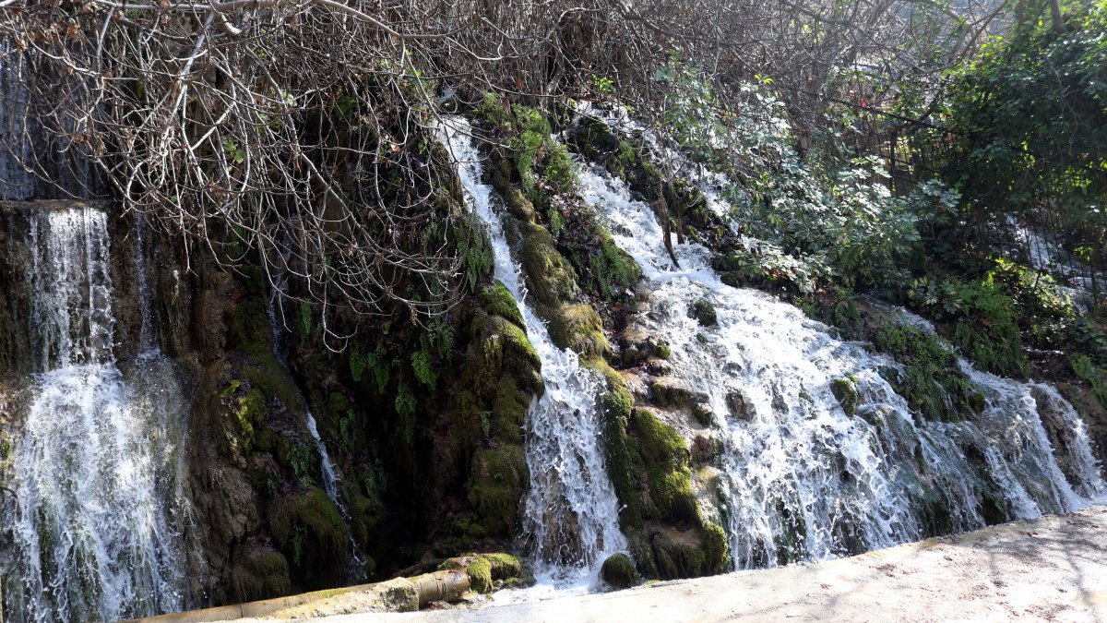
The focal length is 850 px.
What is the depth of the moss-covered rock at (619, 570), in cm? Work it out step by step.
Edge pixels: (600, 572), (638, 572)
Physical size ≈ 29.6 cm
Size in pixels = 638 - 600 = 38 px
Distance from the camera = focal length * physical size / size in pixels = 850 * 29.6 / 38 = 662.1 cm
